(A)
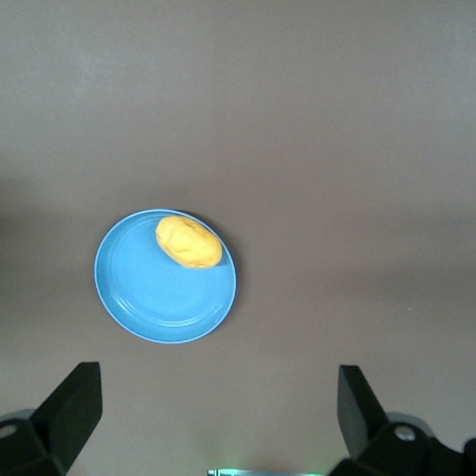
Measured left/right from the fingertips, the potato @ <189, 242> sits 2.4 inches to the left.
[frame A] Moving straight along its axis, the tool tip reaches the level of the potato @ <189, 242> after 13.5 inches.
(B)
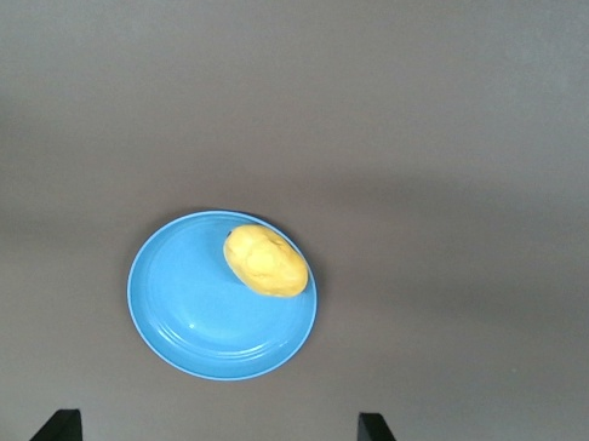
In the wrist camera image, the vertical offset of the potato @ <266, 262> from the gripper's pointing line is 0.8 inches up.
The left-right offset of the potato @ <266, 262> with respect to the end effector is 0.9 inches to the right.
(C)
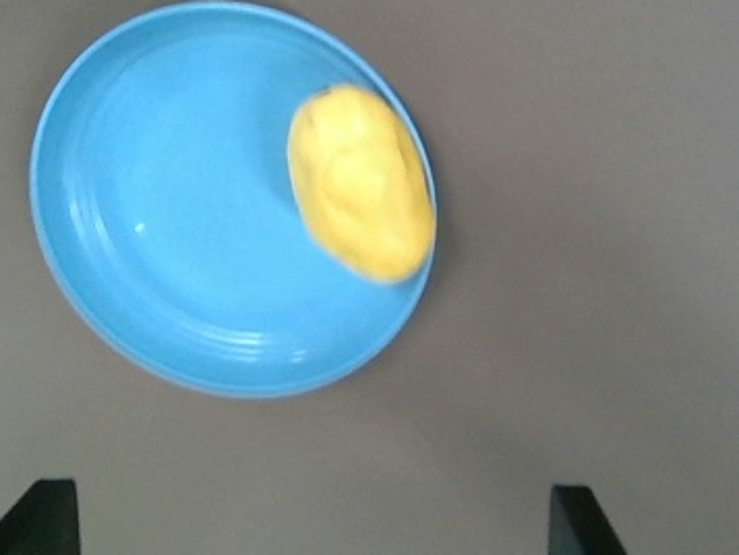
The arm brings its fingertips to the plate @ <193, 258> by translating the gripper 3.0 inches to the left, 0.3 inches up and 9.5 inches forward.
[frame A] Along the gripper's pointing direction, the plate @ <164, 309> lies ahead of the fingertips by 16.2 inches.
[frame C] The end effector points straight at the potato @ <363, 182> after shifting 0.3 inches to the right and 2.0 inches up.
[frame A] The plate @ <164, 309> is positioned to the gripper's left.
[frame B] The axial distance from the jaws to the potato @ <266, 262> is 10.8 inches.
